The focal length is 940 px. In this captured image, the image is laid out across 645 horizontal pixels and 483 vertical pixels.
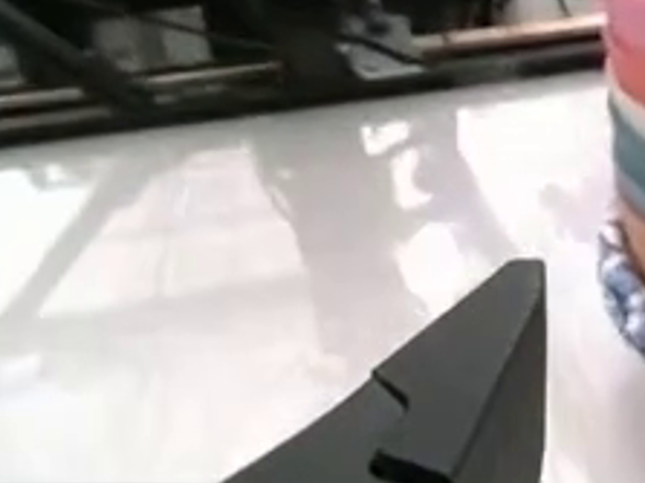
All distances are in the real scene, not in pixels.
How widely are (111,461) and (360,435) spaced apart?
38.5 cm

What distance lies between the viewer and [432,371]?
77 millimetres

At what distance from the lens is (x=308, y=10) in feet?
2.50

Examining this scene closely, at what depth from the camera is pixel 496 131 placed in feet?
2.29

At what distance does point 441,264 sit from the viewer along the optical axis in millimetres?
528

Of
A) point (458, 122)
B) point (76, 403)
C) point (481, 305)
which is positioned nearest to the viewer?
point (481, 305)

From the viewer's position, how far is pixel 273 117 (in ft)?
2.65

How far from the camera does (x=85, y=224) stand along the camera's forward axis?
0.67 m

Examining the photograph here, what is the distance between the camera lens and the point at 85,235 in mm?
653

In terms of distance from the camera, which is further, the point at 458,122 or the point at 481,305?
the point at 458,122

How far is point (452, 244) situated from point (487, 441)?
484mm

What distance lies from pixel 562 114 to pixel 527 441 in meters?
0.66

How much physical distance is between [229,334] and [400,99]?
0.35 m

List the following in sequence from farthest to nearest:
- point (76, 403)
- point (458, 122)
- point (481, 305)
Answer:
1. point (458, 122)
2. point (76, 403)
3. point (481, 305)

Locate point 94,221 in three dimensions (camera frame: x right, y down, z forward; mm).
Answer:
(-143, -16, 670)

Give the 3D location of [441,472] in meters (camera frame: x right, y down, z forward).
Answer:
(0.008, 0.015, 0.062)

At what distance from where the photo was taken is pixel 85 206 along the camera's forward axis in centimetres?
69.9

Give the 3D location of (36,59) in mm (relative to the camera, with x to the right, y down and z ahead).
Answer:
(-225, -151, 826)

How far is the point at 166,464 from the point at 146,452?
0.043 ft

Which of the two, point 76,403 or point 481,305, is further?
point 76,403

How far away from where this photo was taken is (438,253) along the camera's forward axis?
0.54 meters

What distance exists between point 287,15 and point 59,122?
0.694 feet

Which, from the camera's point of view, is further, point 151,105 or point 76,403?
point 151,105
